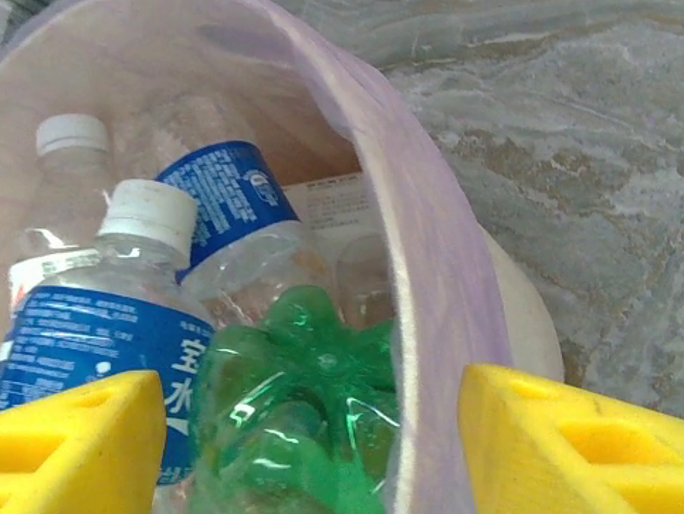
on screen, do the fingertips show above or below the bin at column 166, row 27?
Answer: In the image, the fingertips are below the bin at column 166, row 27.
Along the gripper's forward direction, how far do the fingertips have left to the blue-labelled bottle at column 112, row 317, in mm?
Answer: The gripper's remaining advance to be level with the blue-labelled bottle at column 112, row 317 is 53 mm.
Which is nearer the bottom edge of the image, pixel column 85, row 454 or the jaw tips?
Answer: Pixel column 85, row 454 is nearer the bottom of the image than the jaw tips.
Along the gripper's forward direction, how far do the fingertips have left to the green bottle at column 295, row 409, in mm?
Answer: The gripper's remaining advance to be level with the green bottle at column 295, row 409 is 18 mm.
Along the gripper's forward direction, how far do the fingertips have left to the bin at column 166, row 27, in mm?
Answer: The gripper's remaining advance to be level with the bin at column 166, row 27 is 146 mm.
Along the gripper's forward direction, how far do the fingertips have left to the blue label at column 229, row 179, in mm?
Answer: The gripper's remaining advance to be level with the blue label at column 229, row 179 is 128 mm.
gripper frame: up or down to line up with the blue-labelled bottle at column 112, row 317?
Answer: To aim directly at the blue-labelled bottle at column 112, row 317, the end effector must shift, in its own frame, down.
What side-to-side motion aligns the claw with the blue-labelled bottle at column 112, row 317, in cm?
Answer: With respect to the gripper tips, the lateral displacement of the blue-labelled bottle at column 112, row 317 is 5.4 cm left.
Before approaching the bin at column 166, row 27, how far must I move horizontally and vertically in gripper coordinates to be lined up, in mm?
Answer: Aligning the claw with the bin at column 166, row 27 in the gripper's own frame takes 53 mm left and 36 mm up.
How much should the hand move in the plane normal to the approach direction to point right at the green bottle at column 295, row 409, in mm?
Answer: The alignment correction needed for the green bottle at column 295, row 409 in the gripper frame is 3 mm left and 24 mm down.
